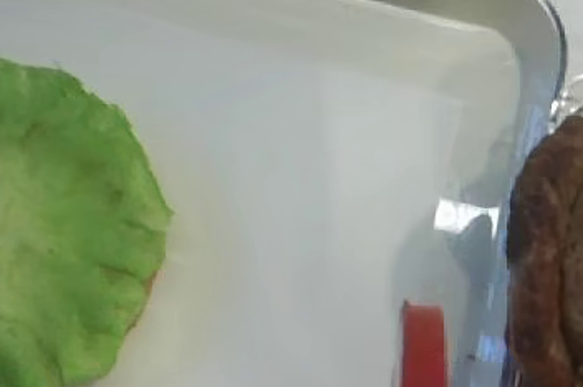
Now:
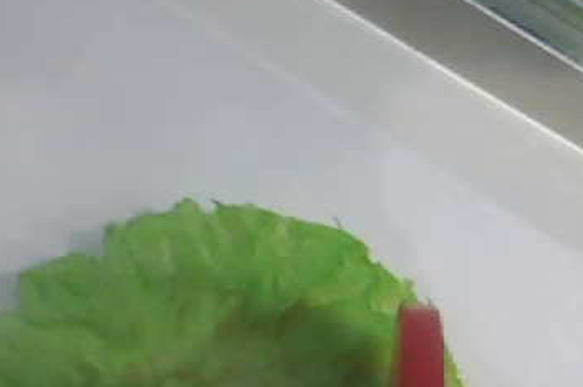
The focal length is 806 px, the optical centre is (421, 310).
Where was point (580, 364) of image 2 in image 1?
[273, 126]
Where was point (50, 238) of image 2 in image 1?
out of view
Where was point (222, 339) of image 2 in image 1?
out of view
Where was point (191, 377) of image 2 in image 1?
out of view
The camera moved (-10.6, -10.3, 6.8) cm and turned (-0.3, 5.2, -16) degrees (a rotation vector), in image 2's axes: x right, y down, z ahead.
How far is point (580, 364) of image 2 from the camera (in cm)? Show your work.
Same point in image 1: (273, 126)
Lens distortion: small
With the camera's turn undone = (273, 126) rotated by (0.3, -5.2, 16) degrees = (255, 74)
Parallax in x = 255 - 580 = -325 px
Pixels from centre = 255 - 421 = -166 px
Depth = (focal length * move right - pixels from centre * move ahead) / parallax = (806 * (-10.6) - (-166) * 6.8) / (-325) = (-8543.6 - (-1128.8)) / (-325) = -7414.8 / (-325) = 22.8 cm
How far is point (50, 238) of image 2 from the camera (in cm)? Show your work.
Same point in image 1: out of view, so can't triangulate
Estimated depth: about 20.3 cm
